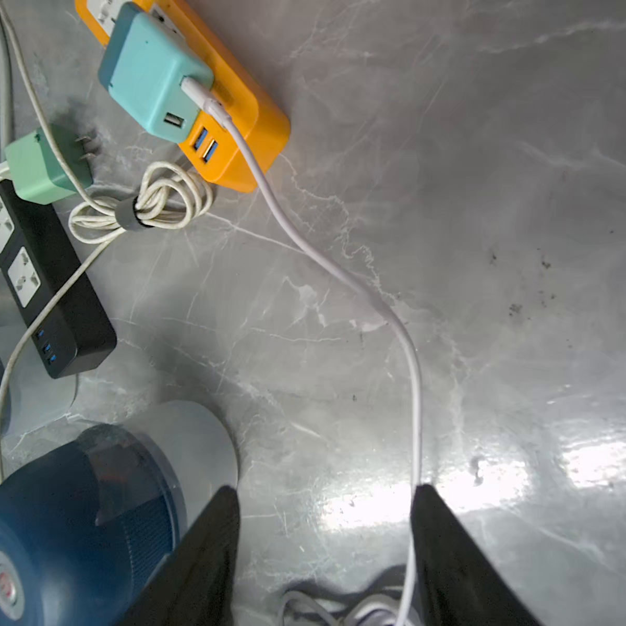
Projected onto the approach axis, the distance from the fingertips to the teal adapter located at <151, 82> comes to 13 cm.
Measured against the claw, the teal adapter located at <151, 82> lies left.
